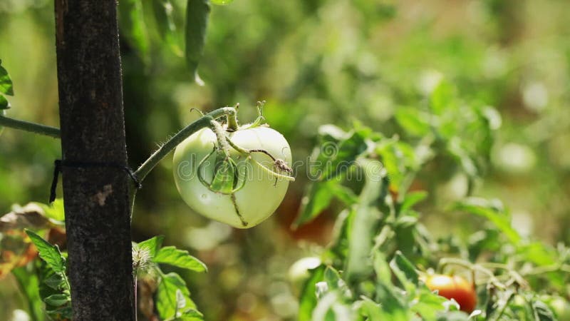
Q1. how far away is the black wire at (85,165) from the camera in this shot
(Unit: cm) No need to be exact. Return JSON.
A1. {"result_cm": 59}

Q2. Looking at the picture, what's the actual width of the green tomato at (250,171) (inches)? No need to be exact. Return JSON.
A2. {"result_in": 3}

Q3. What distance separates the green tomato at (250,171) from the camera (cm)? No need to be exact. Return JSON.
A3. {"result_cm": 61}

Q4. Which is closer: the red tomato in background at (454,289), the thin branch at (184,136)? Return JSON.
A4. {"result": "thin branch"}

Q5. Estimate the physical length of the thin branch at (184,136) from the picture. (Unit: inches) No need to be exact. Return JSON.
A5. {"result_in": 3}

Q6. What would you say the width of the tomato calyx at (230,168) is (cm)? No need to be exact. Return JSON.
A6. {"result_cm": 6}

